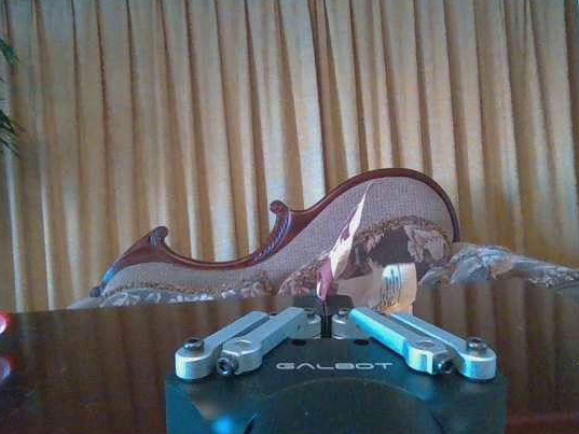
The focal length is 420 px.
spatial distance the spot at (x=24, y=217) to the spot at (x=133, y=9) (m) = 1.4
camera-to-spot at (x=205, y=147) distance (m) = 2.5
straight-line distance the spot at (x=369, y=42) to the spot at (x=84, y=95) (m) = 1.7
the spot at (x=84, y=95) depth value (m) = 2.5
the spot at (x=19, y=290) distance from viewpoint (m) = 2.5
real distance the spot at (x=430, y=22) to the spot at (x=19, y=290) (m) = 2.9
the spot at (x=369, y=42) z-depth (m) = 2.4
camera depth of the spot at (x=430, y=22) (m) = 2.4
